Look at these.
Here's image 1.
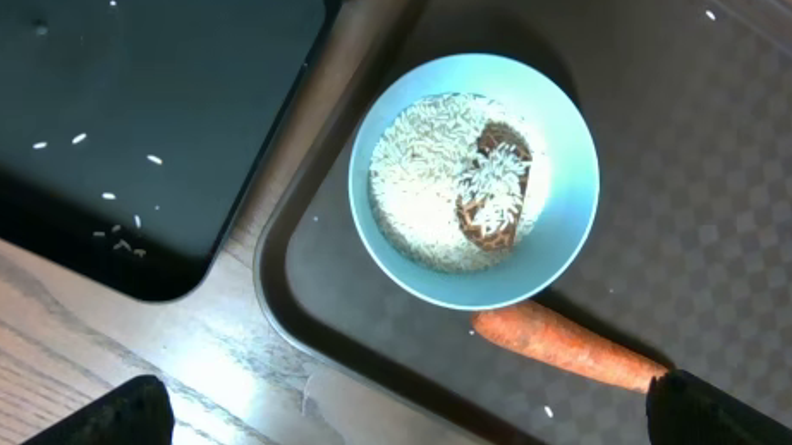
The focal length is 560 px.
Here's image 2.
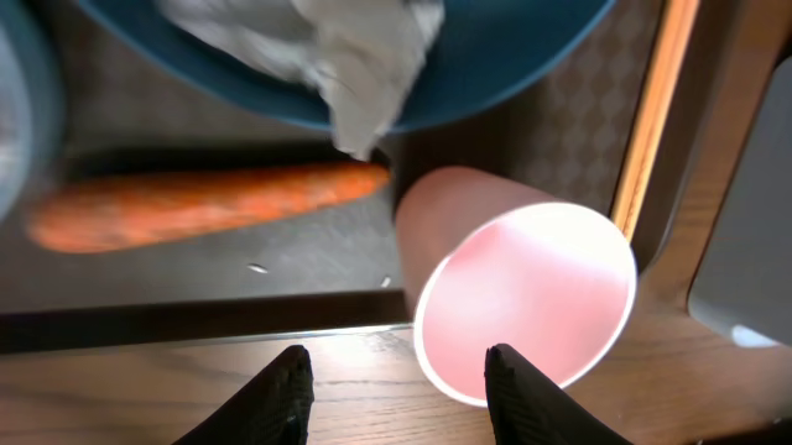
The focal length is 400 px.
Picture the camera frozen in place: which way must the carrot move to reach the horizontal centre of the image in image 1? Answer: left
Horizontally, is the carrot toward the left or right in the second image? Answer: left
